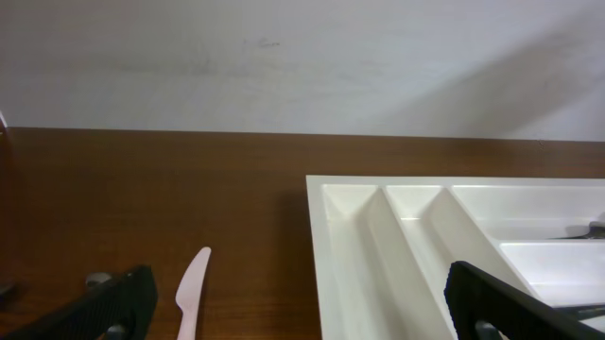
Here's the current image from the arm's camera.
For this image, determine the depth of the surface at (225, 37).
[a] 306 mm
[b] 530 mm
b

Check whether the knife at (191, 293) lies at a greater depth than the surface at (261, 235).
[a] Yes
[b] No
b

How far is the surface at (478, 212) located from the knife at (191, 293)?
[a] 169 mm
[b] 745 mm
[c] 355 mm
c

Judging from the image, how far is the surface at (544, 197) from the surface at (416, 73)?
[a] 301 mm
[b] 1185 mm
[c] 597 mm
a

